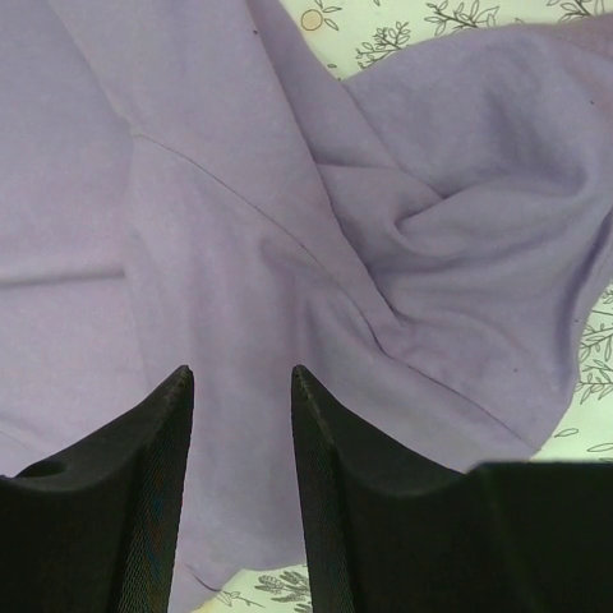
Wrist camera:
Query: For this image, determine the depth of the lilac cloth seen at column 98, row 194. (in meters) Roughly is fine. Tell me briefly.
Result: Close to 0.24 m.
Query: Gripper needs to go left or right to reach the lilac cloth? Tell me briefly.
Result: Left, judging by the image.
